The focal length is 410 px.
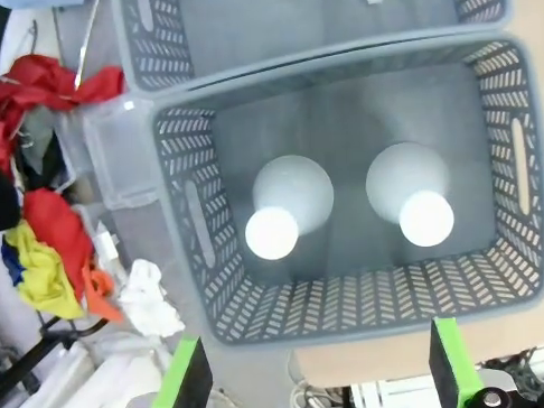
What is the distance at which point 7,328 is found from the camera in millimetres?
1816

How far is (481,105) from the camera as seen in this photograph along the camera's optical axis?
14.60 inches

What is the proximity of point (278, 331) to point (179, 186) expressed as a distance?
15.5 cm

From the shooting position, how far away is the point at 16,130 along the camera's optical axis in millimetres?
1278

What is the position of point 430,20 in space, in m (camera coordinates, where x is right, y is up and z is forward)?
(0.157, 0.186, 0.361)

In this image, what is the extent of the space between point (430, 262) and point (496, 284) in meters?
0.087

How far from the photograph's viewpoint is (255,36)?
39.8 cm

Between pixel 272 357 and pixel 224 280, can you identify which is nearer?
pixel 224 280

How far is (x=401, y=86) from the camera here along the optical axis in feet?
1.257

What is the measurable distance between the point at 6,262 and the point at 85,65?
829 mm

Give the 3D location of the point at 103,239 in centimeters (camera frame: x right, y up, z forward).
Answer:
(-59.4, -11.9, 134.9)

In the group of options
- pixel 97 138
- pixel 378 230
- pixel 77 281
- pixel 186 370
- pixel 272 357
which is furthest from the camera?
pixel 272 357

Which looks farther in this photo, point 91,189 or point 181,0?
point 91,189

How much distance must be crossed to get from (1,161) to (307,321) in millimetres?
1374

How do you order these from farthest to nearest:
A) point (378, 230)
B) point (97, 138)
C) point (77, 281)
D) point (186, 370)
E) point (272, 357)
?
1. point (272, 357)
2. point (97, 138)
3. point (77, 281)
4. point (378, 230)
5. point (186, 370)

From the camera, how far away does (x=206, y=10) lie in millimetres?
401

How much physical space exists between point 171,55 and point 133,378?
1440 mm

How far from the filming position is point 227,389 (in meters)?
1.607

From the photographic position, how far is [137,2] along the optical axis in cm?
32.2

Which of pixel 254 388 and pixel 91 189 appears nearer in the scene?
pixel 91 189

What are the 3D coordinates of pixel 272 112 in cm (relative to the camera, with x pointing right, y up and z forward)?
(0.0, 9.4, 41.4)

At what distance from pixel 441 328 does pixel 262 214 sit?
0.637ft

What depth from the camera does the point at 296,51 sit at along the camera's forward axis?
394mm
